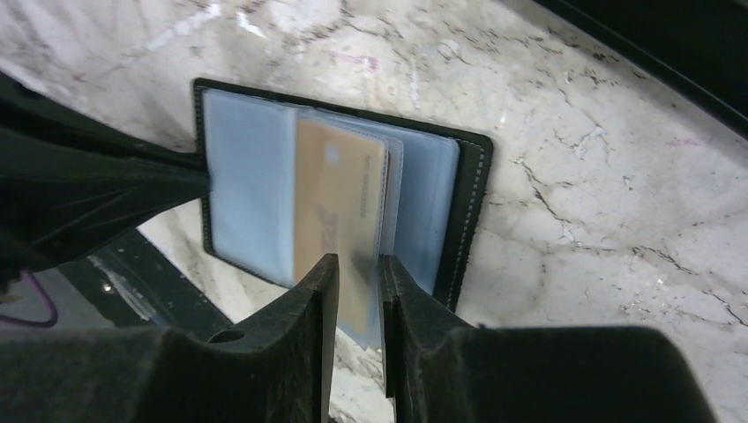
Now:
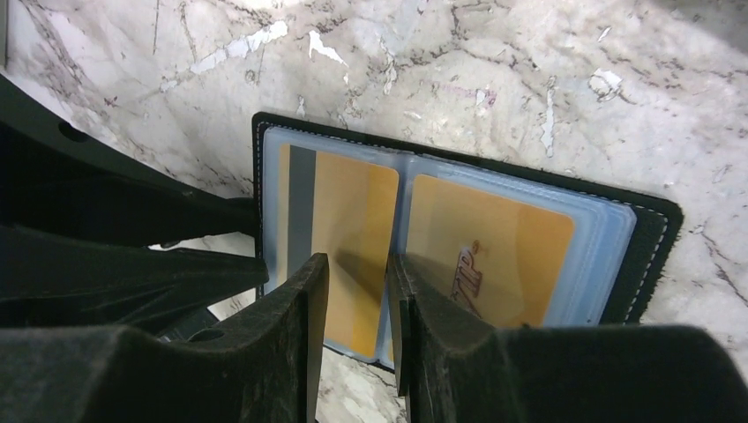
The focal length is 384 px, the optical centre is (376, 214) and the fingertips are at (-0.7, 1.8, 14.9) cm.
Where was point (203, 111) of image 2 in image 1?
[158, 83]
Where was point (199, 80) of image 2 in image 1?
[153, 56]
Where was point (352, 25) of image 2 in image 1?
[270, 7]
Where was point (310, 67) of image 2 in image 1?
[240, 42]
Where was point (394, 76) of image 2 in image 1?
[303, 48]
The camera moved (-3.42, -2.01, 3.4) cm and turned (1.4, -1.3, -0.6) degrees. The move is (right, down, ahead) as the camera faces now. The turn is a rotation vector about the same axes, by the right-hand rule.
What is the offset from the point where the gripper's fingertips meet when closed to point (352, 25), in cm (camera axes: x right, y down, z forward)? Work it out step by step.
In image 1: (270, 7)
Lens distortion: small
With the camera's turn undone = (270, 7) rotated by (-1.4, 1.3, 0.6) degrees = (283, 19)
Parallax in x = 283 - 352 = -69 px
Pixels from centre = 283 - 376 = -93 px
Depth = (focal length × move right - pixels from centre × move ahead) / parallax = (384 × (-3.42) - (-93) × 3.4) / (-69) = (-1313.28 - (-316.2)) / (-69) = -997.08 / (-69) = 14.5 cm
Right of the camera = (x - centre x) × depth / focal length = (352 - 376) × 14.5 / 384 = -0.9 cm
Down from the camera = (y - centre y) × depth / focal length = (25 - 214) × 14.5 / 384 = -7.1 cm
Offset = (right, down, depth) - fingertips = (-0.9, -7.1, 14.5) - (-0.7, 1.8, 14.9) = (-0.2, -8.9, -0.4) cm
Would the fingertips close on that exact spot? no
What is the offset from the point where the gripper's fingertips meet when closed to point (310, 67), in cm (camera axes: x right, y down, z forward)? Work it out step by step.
In image 1: (240, 42)
Lens distortion: small
With the camera's turn undone = (240, 42) rotated by (-1.4, 1.3, 0.6) degrees = (253, 53)
Parallax in x = 253 - 310 = -57 px
Pixels from centre = 253 - 376 = -123 px
Depth = (focal length × move right - pixels from centre × move ahead) / parallax = (384 × (-3.42) - (-123) × 3.4) / (-57) = (-1313.28 - (-418.2)) / (-57) = -895.08 / (-57) = 15.7 cm
Right of the camera = (x - centre x) × depth / focal length = (310 - 376) × 15.7 / 384 = -2.7 cm
Down from the camera = (y - centre y) × depth / focal length = (67 - 214) × 15.7 / 384 = -6.0 cm
Offset = (right, down, depth) - fingertips = (-2.7, -6.0, 15.7) - (-0.7, 1.8, 14.9) = (-2.0, -7.8, 0.8) cm
Would the fingertips close on that exact spot? no
